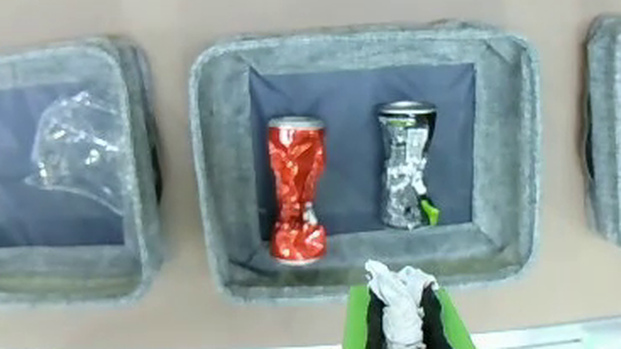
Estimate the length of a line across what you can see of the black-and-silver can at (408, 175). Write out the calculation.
Physical size ≈ 11.3 cm
Edges: (406, 100), (410, 227)
Apparent size = √((410 − 406)² + (227 − 100)²) = 127 px
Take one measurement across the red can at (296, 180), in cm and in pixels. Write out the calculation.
Physical size ≈ 12.9 cm
Edges: (295, 117), (298, 264)
Apparent size = √((298 − 295)² + (264 − 117)²) = 147 px
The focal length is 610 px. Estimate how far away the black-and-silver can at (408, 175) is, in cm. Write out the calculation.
Depth = focal length × physical size / apparent size = 610 × 11.3 / 127 = 54.3 cm
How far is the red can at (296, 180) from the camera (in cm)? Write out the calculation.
Depth = focal length × physical size / apparent size = 610 × 12.9 / 147 = 53.5 cm
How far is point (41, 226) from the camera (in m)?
0.554
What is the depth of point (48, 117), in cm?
49.7
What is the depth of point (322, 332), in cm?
61.2
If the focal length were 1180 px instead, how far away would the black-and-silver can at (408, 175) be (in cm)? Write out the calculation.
Depth = focal length × physical size / apparent size = 1180 × 11.3 / 127 = 105.0 cm
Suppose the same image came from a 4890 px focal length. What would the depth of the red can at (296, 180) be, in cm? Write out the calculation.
Depth = focal length × physical size / apparent size = 4890 × 12.9 / 147 = 429.1 cm
